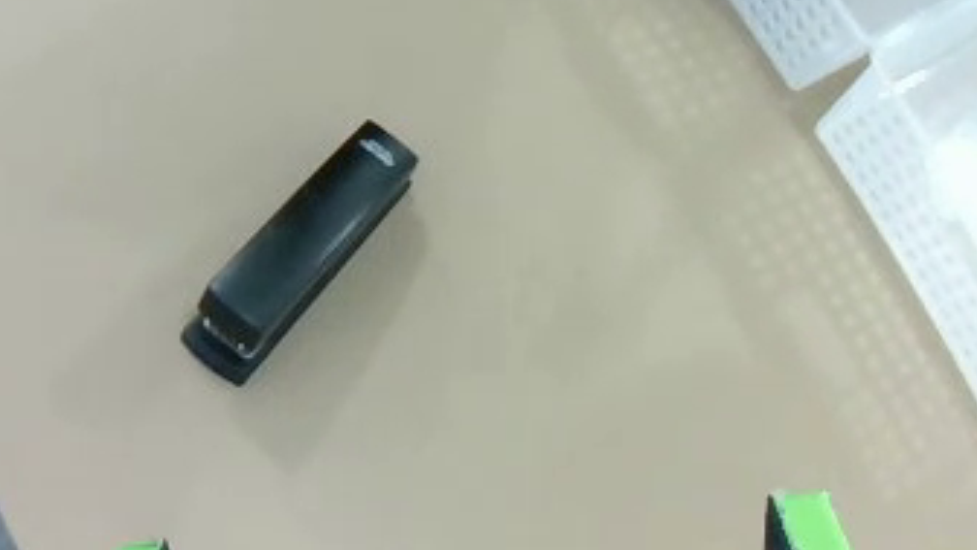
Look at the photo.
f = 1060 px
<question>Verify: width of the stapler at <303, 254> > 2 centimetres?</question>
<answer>Yes.</answer>
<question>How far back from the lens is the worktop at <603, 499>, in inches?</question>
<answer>17.3 inches.</answer>
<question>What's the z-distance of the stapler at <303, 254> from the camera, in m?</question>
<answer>0.394 metres.</answer>
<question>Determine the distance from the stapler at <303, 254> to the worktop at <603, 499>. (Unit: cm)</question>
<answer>17.0 centimetres.</answer>
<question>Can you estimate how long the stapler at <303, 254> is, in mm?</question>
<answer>120 millimetres.</answer>
